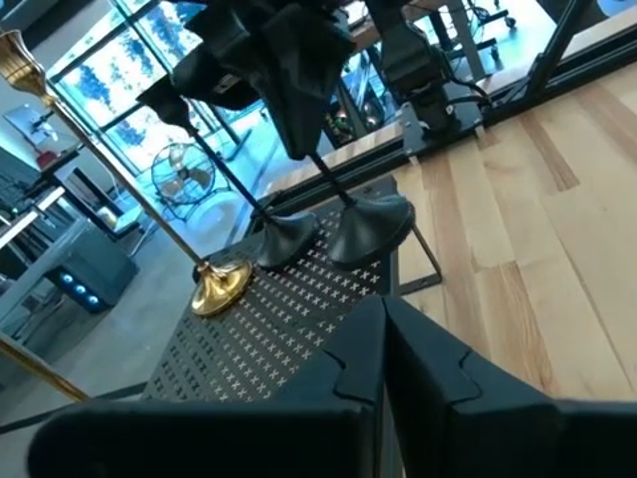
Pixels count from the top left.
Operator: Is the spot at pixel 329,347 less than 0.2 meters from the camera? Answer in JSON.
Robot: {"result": true}
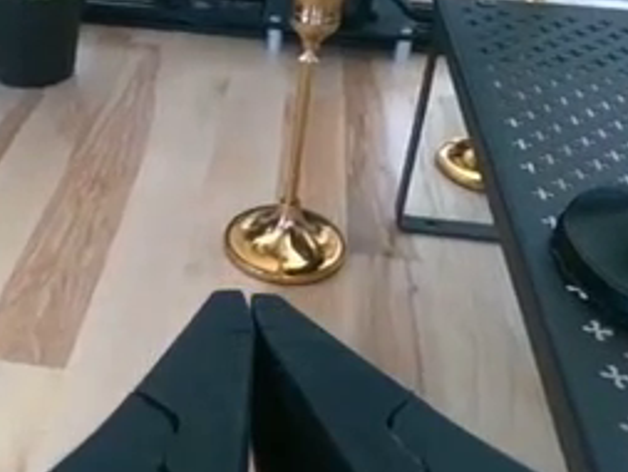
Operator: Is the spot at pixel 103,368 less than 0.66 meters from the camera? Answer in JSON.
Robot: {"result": true}
